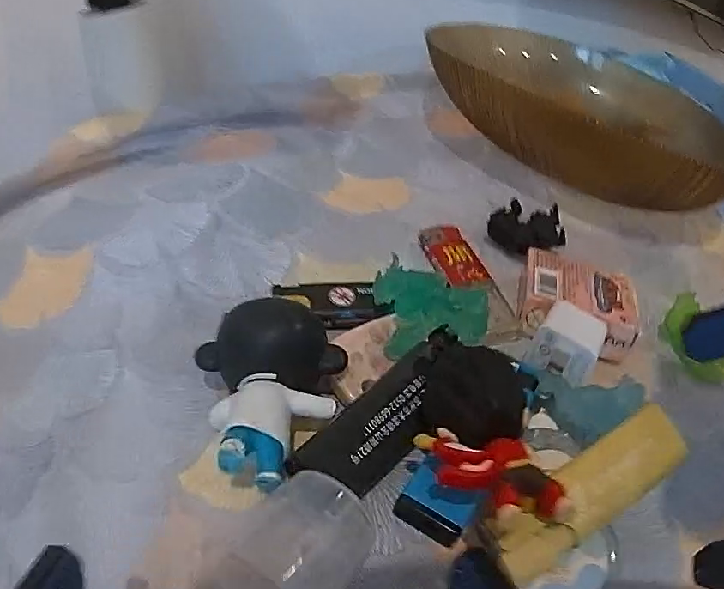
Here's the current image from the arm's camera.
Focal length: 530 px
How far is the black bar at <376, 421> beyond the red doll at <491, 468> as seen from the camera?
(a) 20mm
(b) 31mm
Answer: b
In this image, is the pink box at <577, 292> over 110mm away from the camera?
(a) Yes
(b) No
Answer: a
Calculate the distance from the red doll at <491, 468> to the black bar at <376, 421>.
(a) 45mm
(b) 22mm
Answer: a
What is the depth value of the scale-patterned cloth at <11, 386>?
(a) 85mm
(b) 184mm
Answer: b
